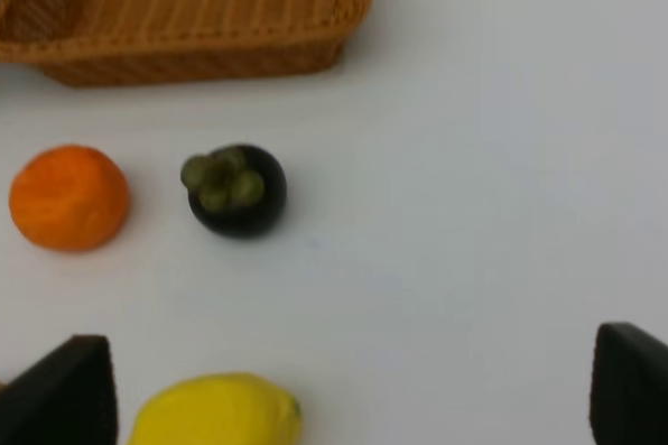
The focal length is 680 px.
Q1. what sideways move puts the gripper in line with the lemon at x=234, y=415?
A1. Left by 1.7 in.

Q2. Does the robot need to move its hand up or down, as its camera sees things, to point at the lemon at x=234, y=415?
A2. Down.

Q3. How far does the mangosteen at x=234, y=183 sit to either side of the jaws?
A3. Left by 2.0 in.

